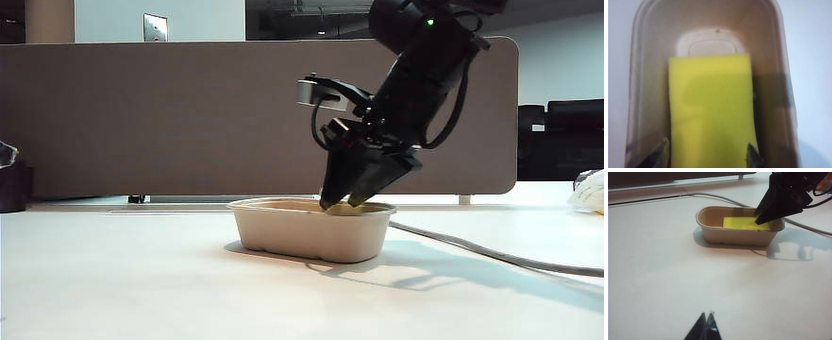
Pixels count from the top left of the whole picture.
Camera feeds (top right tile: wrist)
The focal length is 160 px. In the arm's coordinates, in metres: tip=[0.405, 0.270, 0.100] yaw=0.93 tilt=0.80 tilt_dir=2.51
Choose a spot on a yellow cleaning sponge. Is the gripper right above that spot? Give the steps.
Yellow cleaning sponge: pixel (711, 105)
Where the gripper would land: (710, 142)
Gap right in the picture ≈ 0.000 m
Gap up in the picture ≈ 0.026 m
Picture right, in the arm's axes = (cos(yaw), sin(yaw)) = (cos(0.93), sin(0.93)) = (0.598, 0.802)
Picture up, in the arm's axes = (-sin(yaw), cos(yaw)) = (-0.802, 0.598)
Move = gap right × picture right + gap up × picture up = 0.000 × (0.598, 0.802) + 0.026 × (-0.802, 0.598) = (-0.021, 0.016) m
Goal = tip + move = (0.405, 0.270) + (-0.021, 0.016) = (0.384, 0.286) m
Distance to move = √((-0.021)² + 0.016²) = 0.026 m
Lined up (within 0.02 m)? 0.026 ≥ 0.02, so no
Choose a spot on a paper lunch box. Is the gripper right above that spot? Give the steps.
Paper lunch box: pixel (639, 87)
Where the gripper would land: (710, 142)
Gap right in the picture ≈ -0.051 m
Gap up in the picture ≈ 0.037 m
Picture right, in the arm's axes = (cos(yaw), sin(yaw)) = (cos(0.93), sin(0.93)) = (0.598, 0.802)
Picture up, in the arm's axes = (-sin(yaw), cos(yaw)) = (-0.802, 0.598)
Move = gap right × picture right + gap up × picture up = -0.051 × (0.598, 0.802) + 0.037 × (-0.802, 0.598) = (-0.060, -0.019) m
Goal = tip + move = (0.405, 0.270) + (-0.060, -0.019) = (0.345, 0.251) m
Distance to move = √((-0.060)² + (-0.019)²) = 0.063 m
Lined up (within 0.02 m)? 0.063 ≥ 0.02, so no
